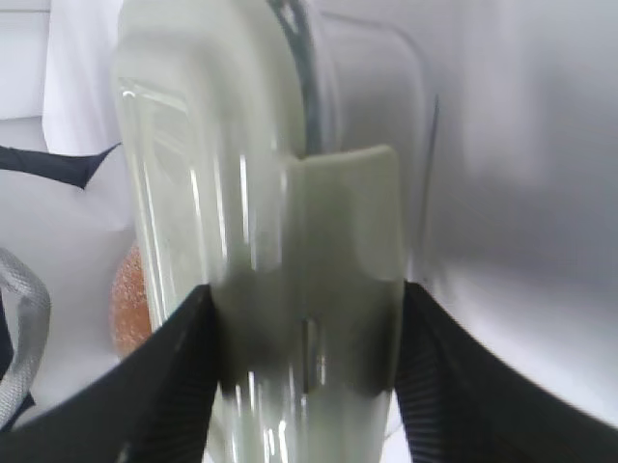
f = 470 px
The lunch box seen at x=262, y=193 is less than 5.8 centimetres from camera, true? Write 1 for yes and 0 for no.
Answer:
0
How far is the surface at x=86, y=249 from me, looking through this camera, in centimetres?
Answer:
30.0
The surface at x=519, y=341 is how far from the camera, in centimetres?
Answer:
12.5
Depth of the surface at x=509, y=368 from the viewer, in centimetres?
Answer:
7.9
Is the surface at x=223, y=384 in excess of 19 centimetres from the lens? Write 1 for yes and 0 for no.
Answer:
0
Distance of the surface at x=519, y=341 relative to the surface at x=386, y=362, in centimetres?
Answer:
4.4
